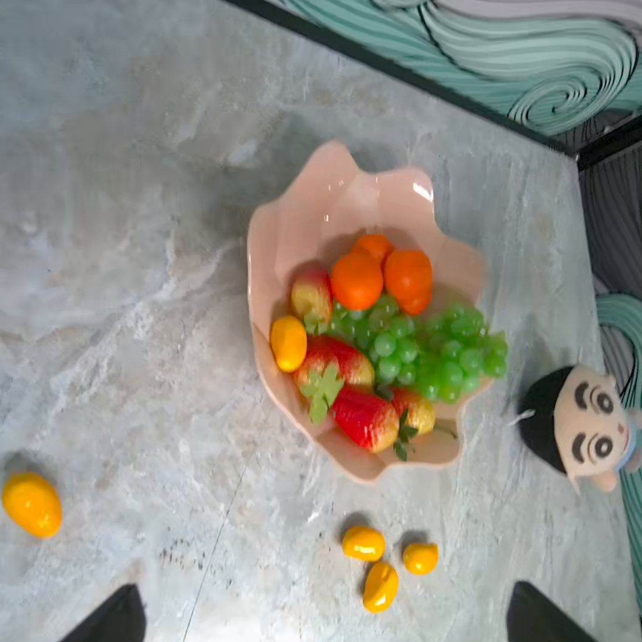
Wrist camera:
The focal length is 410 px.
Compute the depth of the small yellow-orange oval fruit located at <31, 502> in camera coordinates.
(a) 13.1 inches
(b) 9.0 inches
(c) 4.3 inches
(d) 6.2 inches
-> b
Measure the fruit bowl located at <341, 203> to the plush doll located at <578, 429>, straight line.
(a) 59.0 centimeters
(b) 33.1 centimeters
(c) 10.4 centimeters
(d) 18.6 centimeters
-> b
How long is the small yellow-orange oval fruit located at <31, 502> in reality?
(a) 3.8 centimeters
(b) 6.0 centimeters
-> a
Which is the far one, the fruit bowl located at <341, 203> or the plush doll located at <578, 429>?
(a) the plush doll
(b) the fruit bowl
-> a
